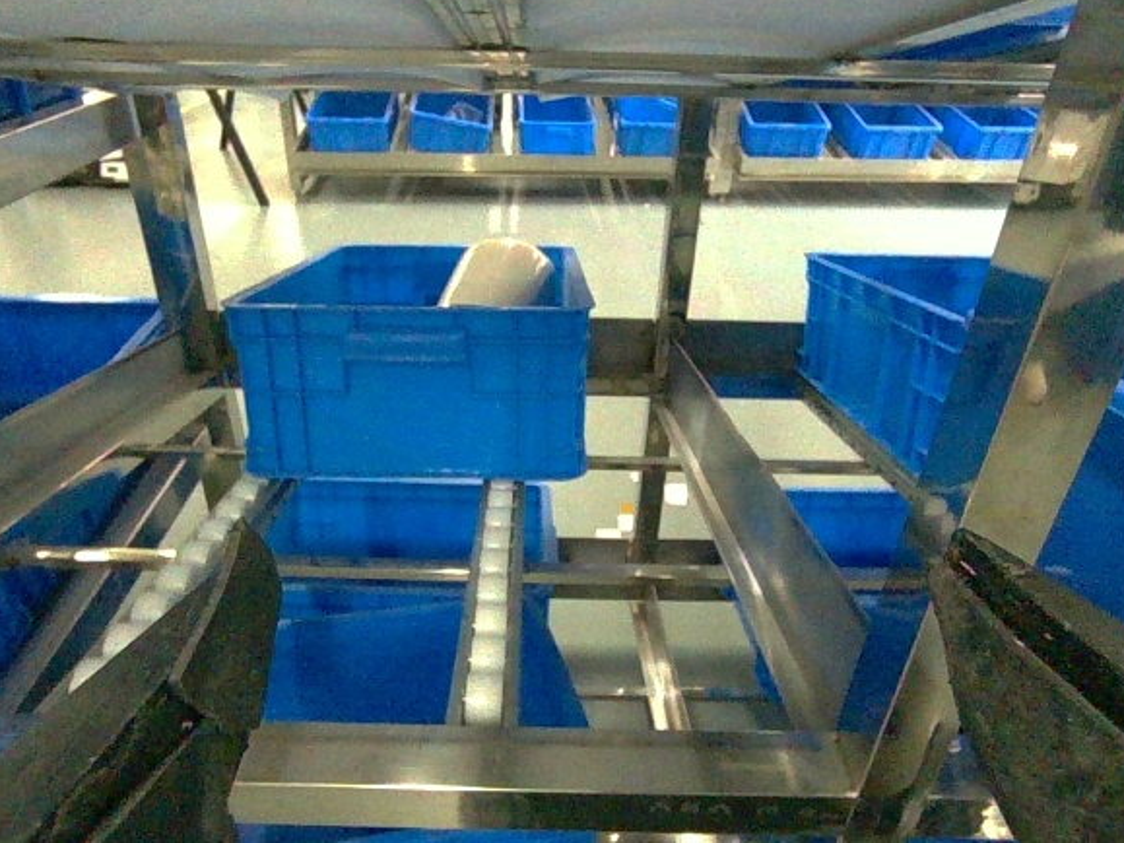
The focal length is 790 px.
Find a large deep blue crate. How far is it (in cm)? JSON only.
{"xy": [371, 381], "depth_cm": 68.1}
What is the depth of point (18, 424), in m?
0.726
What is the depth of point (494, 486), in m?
0.739
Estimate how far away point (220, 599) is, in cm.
8.6
